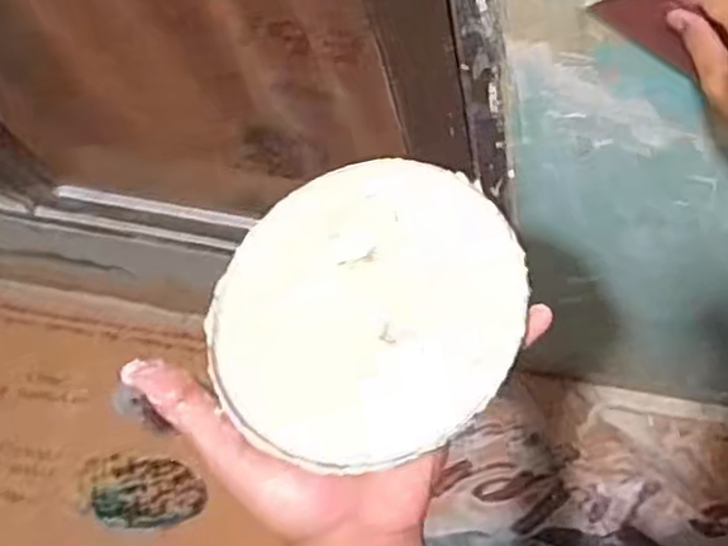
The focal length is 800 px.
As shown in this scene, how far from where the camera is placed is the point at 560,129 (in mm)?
711

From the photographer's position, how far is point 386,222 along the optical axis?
411mm

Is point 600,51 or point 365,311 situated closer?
point 365,311

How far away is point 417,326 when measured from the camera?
0.384 meters

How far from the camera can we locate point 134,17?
4.202 ft

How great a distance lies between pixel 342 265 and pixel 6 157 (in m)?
0.945

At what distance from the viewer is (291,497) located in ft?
1.249

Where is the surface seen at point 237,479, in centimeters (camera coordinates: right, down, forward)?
(-4.9, 8.7, 38.4)

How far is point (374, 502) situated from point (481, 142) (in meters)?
0.479

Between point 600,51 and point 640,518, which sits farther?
point 640,518

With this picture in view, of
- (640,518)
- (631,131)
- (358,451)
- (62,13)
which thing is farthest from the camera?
(640,518)

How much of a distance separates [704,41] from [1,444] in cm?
150.8

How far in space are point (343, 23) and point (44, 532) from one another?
997 mm

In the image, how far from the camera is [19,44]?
46.16 inches

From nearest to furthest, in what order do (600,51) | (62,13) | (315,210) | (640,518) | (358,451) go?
(358,451)
(315,210)
(600,51)
(62,13)
(640,518)

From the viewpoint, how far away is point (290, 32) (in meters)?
1.180

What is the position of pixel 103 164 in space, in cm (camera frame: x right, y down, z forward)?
(-37.5, -17.2, 132.6)

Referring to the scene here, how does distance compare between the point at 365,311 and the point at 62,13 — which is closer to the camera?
the point at 365,311

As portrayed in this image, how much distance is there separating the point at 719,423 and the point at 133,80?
1112mm

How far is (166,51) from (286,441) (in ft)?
3.651

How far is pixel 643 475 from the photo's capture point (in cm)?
136.8

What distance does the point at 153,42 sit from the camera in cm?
133.4

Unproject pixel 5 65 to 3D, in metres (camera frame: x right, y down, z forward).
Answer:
(-0.453, -0.281, 1.171)
